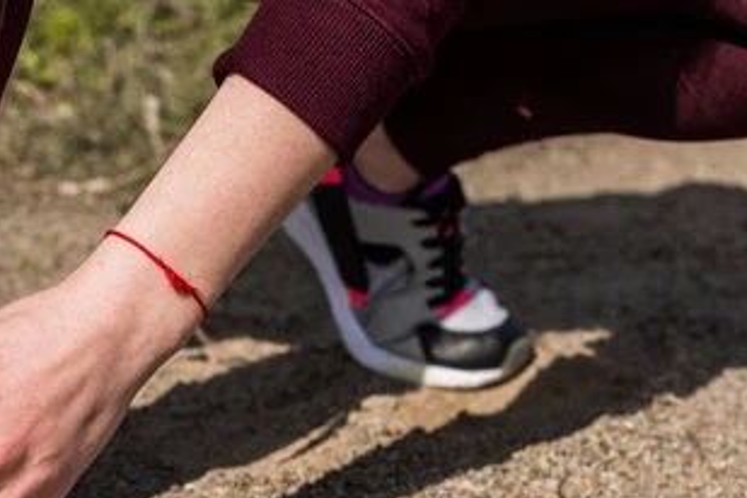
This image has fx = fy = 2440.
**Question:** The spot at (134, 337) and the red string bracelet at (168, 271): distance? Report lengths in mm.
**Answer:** 32 millimeters

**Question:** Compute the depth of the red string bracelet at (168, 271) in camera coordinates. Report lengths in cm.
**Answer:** 106.1 centimeters

